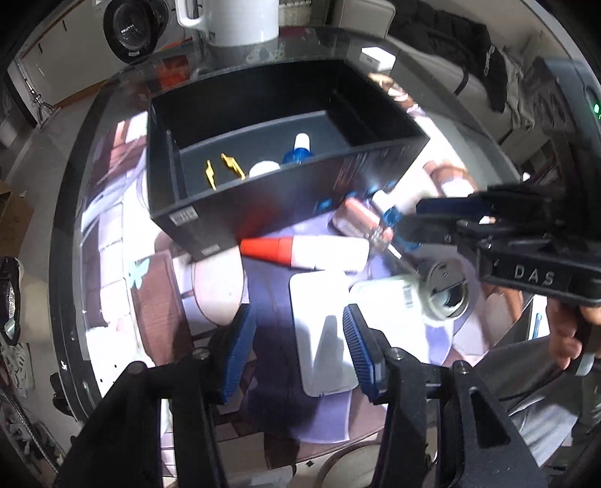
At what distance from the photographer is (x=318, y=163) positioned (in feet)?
0.370

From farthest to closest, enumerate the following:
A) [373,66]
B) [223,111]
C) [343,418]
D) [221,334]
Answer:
[373,66]
[223,111]
[343,418]
[221,334]

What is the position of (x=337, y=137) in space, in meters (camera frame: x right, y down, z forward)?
(0.037, -0.110, 0.207)

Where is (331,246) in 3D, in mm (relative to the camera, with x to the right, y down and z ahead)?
(21, -2, 151)

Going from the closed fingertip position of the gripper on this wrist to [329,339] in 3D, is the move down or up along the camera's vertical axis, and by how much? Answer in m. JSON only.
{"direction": "down", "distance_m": 0.024}

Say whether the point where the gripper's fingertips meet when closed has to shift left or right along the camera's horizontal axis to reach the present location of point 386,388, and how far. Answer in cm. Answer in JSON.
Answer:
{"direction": "right", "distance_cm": 2.9}

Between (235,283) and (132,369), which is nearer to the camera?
(132,369)

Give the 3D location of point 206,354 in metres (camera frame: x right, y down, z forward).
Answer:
(-0.035, 0.040, 0.077)

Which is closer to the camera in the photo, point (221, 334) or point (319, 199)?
point (221, 334)

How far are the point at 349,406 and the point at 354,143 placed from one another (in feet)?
0.742

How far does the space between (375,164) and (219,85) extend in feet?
0.457

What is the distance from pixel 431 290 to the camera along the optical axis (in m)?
0.150

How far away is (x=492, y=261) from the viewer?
7.3 cm

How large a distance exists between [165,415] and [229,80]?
0.871ft

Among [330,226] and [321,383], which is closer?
[321,383]

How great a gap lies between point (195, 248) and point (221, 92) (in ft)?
0.431

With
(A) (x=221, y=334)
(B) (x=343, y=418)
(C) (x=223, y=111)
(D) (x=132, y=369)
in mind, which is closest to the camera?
(D) (x=132, y=369)

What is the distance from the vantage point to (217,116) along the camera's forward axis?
174 mm

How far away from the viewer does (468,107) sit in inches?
28.01

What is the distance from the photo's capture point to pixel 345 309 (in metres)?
0.116

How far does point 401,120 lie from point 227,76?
14.0 centimetres

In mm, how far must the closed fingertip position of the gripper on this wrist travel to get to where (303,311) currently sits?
20

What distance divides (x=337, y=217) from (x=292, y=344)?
0.093 metres

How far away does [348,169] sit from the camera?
0.427ft

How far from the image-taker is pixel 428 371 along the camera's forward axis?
0.215ft

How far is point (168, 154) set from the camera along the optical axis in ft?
0.489

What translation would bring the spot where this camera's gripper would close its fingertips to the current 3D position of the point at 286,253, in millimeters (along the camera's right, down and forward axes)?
(-8, -33, 19)
